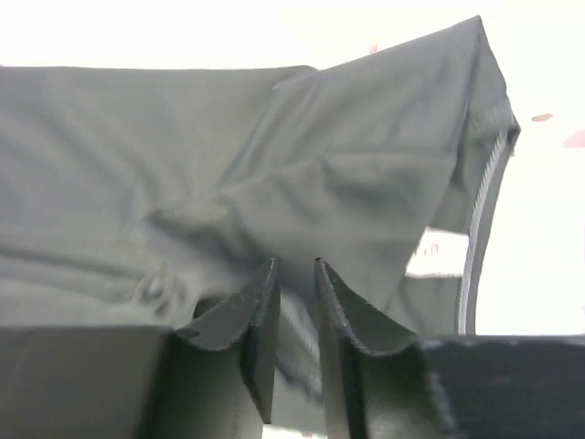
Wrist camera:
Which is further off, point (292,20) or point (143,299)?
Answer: Point (143,299), I'd say.
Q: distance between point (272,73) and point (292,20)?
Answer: Estimated: 3 centimeters.
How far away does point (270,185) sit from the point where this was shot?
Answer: Approximately 21 centimeters.
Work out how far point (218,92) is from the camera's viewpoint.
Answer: About 21 centimeters.
